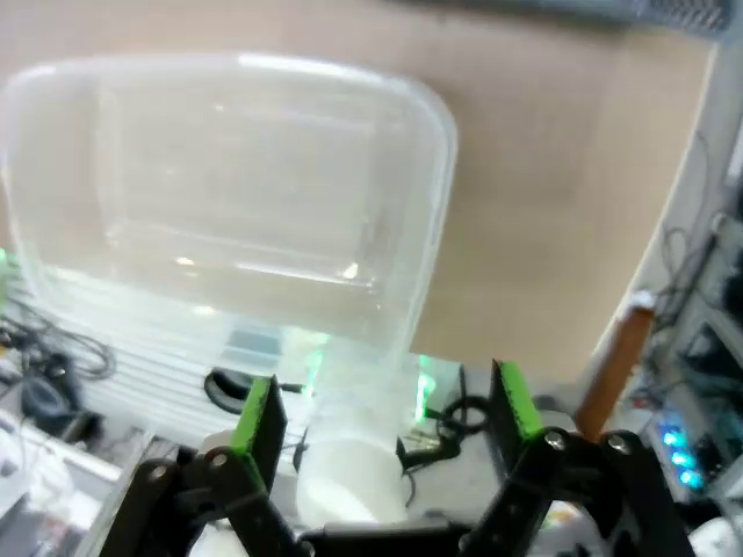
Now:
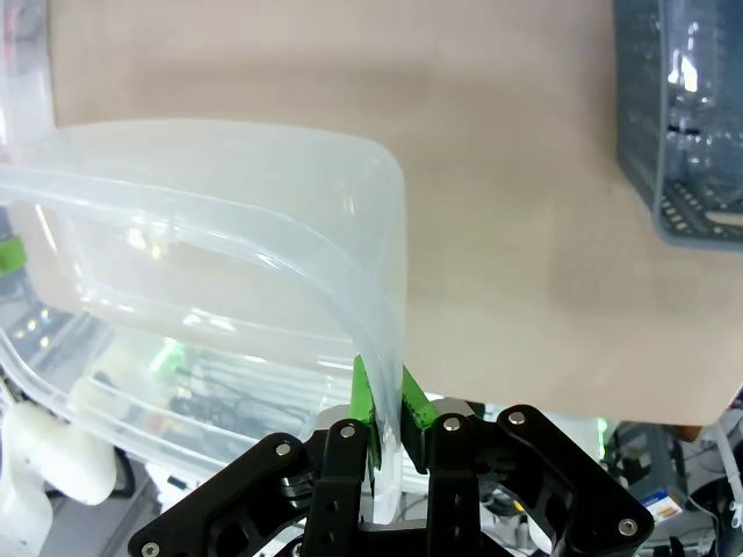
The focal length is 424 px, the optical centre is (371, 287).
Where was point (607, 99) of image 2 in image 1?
out of view
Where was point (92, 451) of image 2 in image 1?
out of view
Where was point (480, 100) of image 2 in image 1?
out of view
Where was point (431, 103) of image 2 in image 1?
out of view
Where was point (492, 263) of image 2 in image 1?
[194, 95]
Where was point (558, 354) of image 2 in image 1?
[295, 231]
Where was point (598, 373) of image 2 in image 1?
[360, 267]
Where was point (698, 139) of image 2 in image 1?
out of view
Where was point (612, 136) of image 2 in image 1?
out of view
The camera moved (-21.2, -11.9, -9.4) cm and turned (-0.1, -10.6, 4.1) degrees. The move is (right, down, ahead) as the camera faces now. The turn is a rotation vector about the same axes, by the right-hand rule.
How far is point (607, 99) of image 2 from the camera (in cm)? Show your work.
Match in image 1: out of view, so can't triangulate
Depth by eye ~ 29.5 cm
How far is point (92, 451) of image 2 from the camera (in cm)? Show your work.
Match in image 1: out of view, so can't triangulate
Depth by eye ~ 55.5 cm
